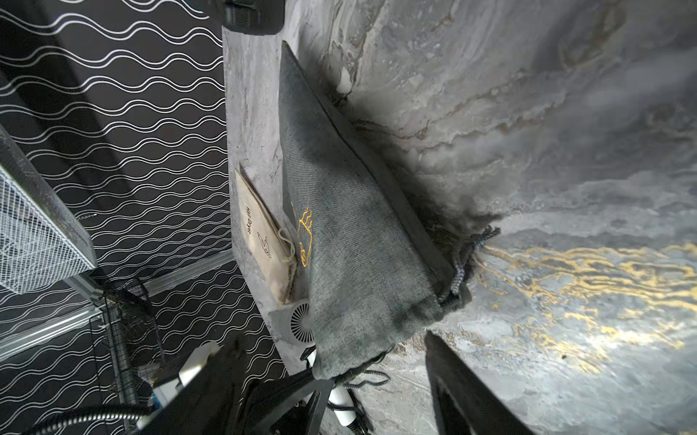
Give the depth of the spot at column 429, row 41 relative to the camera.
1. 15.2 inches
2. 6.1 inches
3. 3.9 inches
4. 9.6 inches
2. 6.1 inches
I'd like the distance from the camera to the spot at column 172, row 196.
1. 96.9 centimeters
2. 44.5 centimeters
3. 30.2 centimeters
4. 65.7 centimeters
4. 65.7 centimeters
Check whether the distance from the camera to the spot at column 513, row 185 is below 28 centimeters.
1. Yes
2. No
1. Yes
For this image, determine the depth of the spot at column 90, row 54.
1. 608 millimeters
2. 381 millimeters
2. 381 millimeters
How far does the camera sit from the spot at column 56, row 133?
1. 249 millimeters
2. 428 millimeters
2. 428 millimeters
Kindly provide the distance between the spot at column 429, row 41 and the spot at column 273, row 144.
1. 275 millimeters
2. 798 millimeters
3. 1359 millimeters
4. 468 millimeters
1. 275 millimeters
